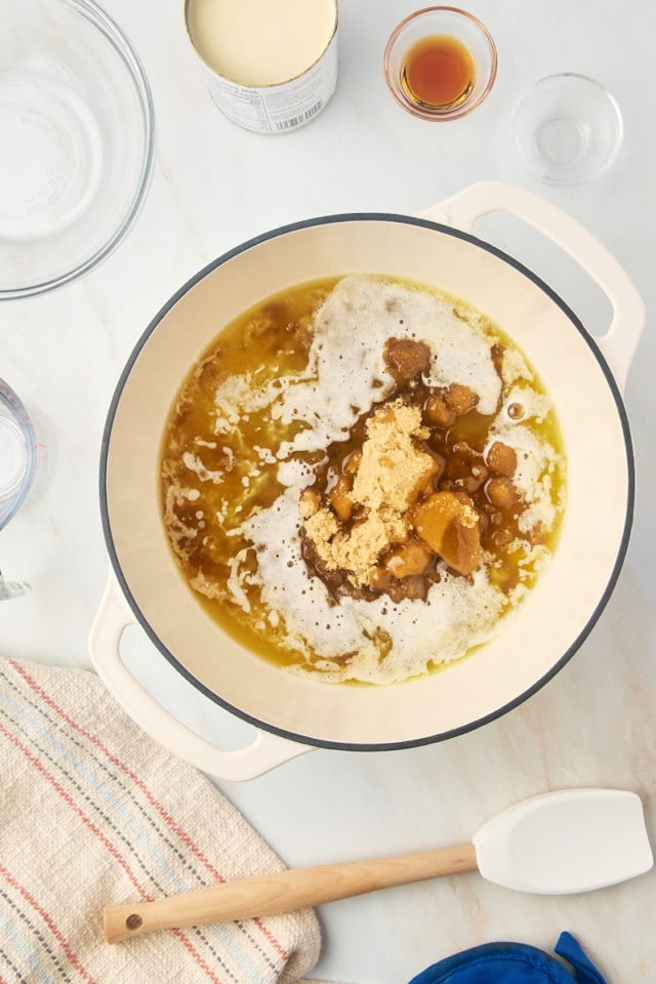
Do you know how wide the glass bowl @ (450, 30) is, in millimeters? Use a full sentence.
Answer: The real-world width of the glass bowl @ (450, 30) is close to 61 mm.
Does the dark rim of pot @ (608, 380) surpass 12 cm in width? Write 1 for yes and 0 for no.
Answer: 1
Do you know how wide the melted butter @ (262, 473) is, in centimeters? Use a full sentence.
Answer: The breadth of the melted butter @ (262, 473) is about 20.9 cm.
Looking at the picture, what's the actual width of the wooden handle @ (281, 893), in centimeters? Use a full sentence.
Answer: A grasp on the wooden handle @ (281, 893) requires a jaw opening of about 2.0 cm.
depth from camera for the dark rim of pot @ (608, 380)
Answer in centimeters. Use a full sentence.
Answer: In camera coordinates, the dark rim of pot @ (608, 380) has a depth of 64.2 cm.
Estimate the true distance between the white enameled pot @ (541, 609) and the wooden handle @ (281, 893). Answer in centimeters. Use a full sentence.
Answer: The direct distance between the white enameled pot @ (541, 609) and the wooden handle @ (281, 893) works out to 20.4 cm.
